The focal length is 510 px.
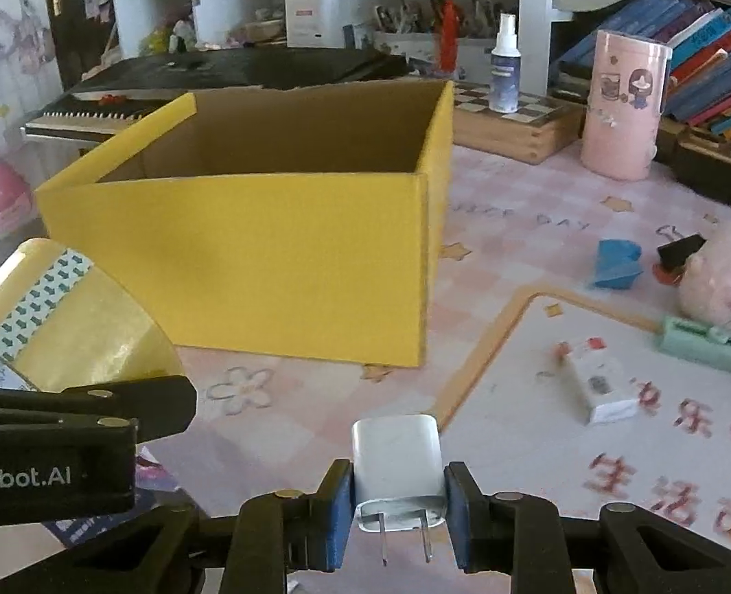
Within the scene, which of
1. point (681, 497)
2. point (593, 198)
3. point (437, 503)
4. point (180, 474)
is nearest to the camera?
point (437, 503)

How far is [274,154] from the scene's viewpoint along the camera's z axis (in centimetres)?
45.4

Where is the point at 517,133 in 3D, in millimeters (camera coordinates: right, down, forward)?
(166, -186, 539)

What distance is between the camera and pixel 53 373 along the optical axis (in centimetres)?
12.7

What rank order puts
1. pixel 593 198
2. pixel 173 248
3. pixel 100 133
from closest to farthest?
pixel 173 248
pixel 593 198
pixel 100 133

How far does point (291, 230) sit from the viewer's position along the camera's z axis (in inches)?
9.93

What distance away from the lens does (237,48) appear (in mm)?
975

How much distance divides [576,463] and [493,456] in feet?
0.14

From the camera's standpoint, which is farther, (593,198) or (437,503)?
(593,198)

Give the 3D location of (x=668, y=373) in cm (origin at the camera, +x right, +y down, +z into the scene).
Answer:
(18.7, 4.4, 27.6)

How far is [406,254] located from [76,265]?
0.502 ft

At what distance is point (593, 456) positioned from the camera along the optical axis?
0.771ft

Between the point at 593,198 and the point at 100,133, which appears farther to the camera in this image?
the point at 100,133

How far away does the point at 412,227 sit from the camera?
0.24 metres

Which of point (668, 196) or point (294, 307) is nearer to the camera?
point (294, 307)

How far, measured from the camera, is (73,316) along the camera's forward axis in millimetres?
137

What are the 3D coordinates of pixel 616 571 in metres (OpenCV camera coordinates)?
(0.040, 0.043, 0.066)

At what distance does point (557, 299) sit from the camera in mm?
343

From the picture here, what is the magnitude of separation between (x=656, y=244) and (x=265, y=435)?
364 mm

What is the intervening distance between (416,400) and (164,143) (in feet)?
0.99

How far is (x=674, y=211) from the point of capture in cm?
45.6

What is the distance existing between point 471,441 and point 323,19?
862 mm

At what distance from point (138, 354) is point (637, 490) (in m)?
0.23
